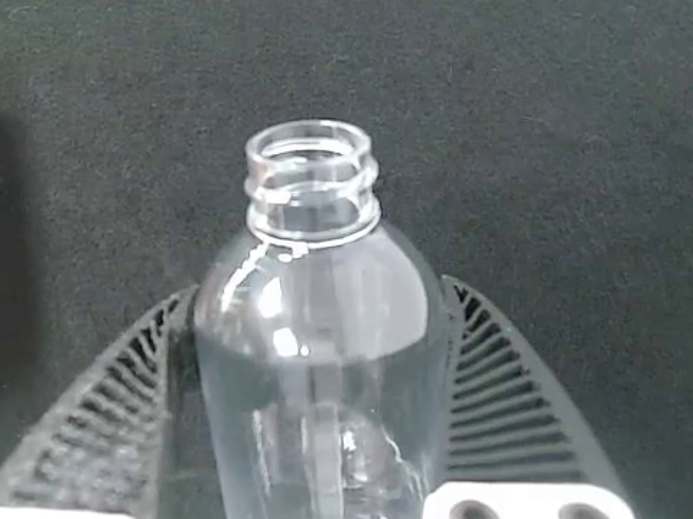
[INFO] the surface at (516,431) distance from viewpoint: 0.101 metres.
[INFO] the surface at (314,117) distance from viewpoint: 0.274 metres.
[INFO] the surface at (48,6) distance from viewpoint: 0.312 metres.
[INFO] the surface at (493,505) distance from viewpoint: 0.085 metres.
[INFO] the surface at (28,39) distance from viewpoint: 0.304 metres.
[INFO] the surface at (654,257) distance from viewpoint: 0.241 metres.
